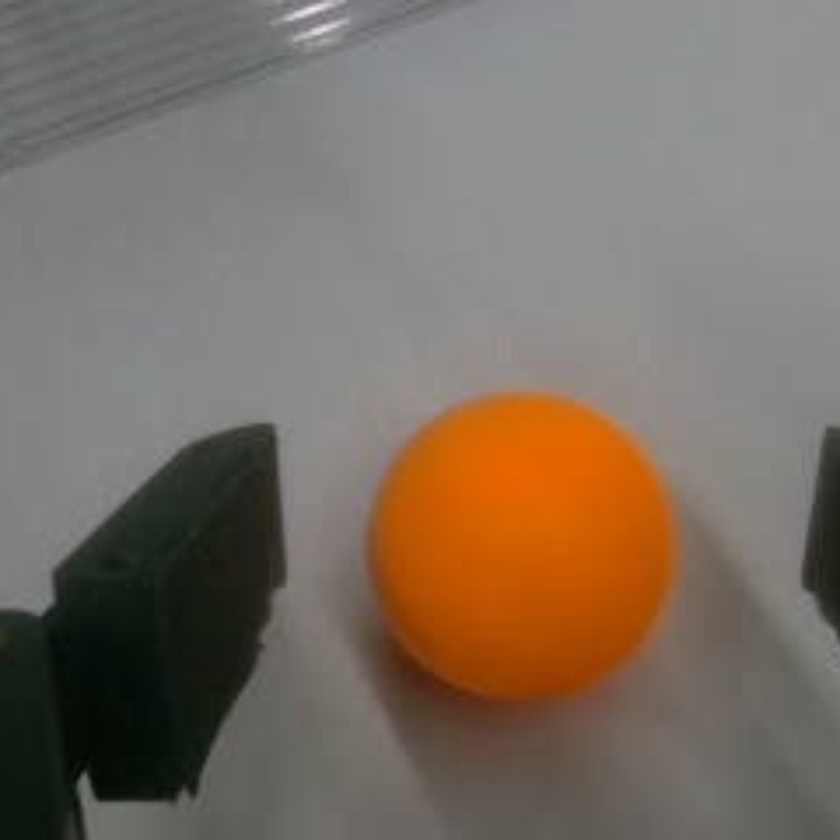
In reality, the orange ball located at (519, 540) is 39 mm wide.
